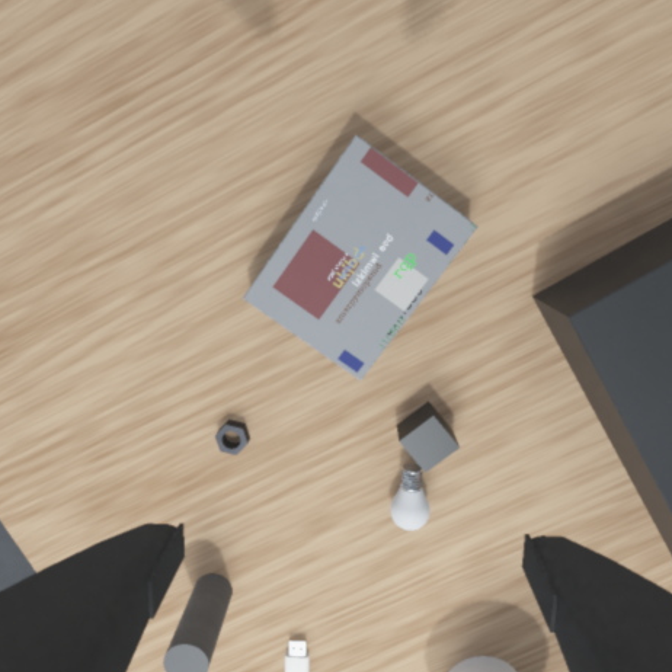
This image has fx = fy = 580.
Q: How far back from the lens is the box at 360,259? Give it in cm.
A: 33.5
Q: The plug at 297,669 farther than the block at 426,437 by? Give it in cm.
A: 6.6
Q: I need the actual distance from the bulb at 410,499 to the box at 360,259, not the on-screen one. Give it in cm.
A: 15.9
Q: Please tell me the depth of the nut at 232,445 as seen from the camera. Give it in cm.
A: 39.1
